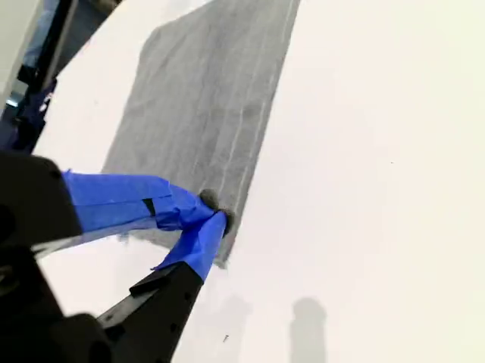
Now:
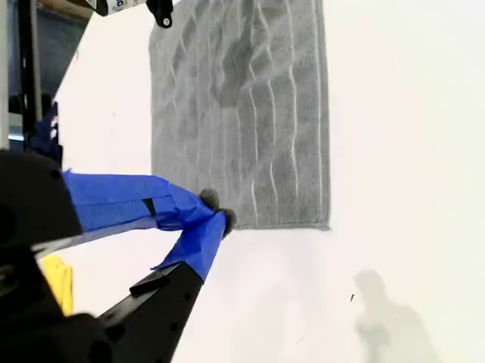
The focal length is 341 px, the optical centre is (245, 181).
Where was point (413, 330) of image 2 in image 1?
out of view
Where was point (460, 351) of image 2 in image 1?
out of view
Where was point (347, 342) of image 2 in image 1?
out of view
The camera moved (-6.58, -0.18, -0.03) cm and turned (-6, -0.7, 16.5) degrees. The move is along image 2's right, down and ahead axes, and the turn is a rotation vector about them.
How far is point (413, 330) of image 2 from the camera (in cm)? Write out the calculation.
In image 1: out of view, so can't triangulate
Depth by eye ≈ 21.6 cm
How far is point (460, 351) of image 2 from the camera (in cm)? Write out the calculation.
In image 1: out of view, so can't triangulate
Depth by eye ≈ 19.6 cm
